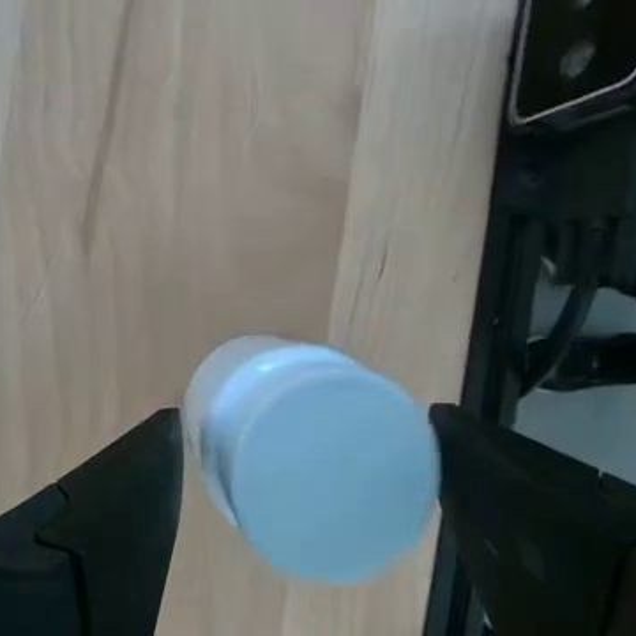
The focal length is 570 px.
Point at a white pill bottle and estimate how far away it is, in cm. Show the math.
Location: (310, 461)
Endpoints: (240, 531), (378, 374)
Size in pixels = √((378 - 240)² + (531 - 374)²) = 209 px
Physical size ≈ 3.3 cm
Distance from the camera = focal length · physical size / size in pixels = 570 · 3.3 / 209 = 9.0 cm
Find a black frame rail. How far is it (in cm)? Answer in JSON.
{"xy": [564, 265], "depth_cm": 15.8}
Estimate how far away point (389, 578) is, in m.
0.173
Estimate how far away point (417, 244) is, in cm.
17.0
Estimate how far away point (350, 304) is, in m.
0.167
